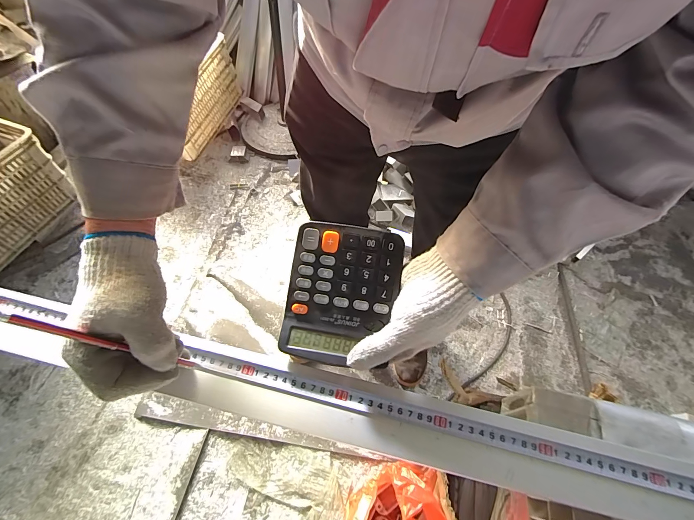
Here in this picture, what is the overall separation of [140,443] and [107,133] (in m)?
0.900

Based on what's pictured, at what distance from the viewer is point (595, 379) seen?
0.964m

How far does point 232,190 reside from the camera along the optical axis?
133.4 cm

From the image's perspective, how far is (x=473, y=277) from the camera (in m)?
0.281

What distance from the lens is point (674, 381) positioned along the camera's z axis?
3.176ft

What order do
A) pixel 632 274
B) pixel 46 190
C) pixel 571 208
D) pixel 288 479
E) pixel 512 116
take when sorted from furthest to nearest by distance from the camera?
pixel 632 274 > pixel 46 190 > pixel 288 479 > pixel 512 116 > pixel 571 208

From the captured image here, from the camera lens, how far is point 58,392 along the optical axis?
0.892 metres

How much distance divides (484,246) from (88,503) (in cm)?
107.7

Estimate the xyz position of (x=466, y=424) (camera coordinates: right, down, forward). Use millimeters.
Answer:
(119, 163, 312)

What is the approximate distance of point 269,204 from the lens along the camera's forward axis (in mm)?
1306

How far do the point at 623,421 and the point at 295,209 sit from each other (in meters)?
1.146

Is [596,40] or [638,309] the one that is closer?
[596,40]

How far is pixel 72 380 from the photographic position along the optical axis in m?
0.914

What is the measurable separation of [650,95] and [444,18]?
6.11 inches

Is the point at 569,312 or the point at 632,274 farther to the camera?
the point at 632,274

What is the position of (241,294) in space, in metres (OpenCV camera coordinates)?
(-0.358, 0.119, 1.071)

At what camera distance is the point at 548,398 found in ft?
1.190

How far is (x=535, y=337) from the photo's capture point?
1.050 metres

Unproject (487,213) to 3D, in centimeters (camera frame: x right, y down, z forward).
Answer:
(12.5, -4.1, 28.0)

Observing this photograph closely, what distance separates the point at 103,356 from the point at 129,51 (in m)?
0.244

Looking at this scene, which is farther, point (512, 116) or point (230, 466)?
point (230, 466)

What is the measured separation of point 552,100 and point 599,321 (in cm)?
112.0

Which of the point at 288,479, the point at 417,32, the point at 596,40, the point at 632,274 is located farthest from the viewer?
the point at 632,274
